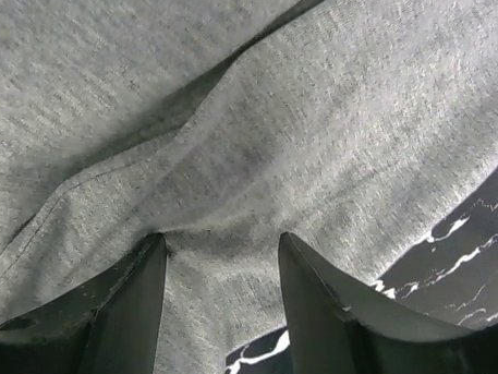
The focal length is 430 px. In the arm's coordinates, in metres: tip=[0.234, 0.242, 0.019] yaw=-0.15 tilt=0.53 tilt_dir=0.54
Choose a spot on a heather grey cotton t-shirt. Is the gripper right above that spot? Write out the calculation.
Heather grey cotton t-shirt: pixel (92, 85)
Spot straight below the gripper: (211, 232)
Error right in the image ≈ -0.033 m
Error up in the image ≈ 0.059 m
Image right, in the arm's axes = (cos(yaw), sin(yaw)) = (cos(-0.15), sin(-0.15)) = (0.989, -0.149)
Image up, in the arm's axes = (-sin(yaw), cos(yaw)) = (0.149, 0.989)
Move = error right × image right + error up × image up = -0.033 × (0.989, -0.149) + 0.059 × (0.149, 0.989) = (-0.024, 0.063) m
Target = tip + move = (0.234, 0.242) + (-0.024, 0.063) = (0.210, 0.305) m
Length of the move = √((-0.024)² + 0.063²) = 0.067 m
Lined up (within 0.02 m)? 0.067 ≥ 0.02, so no
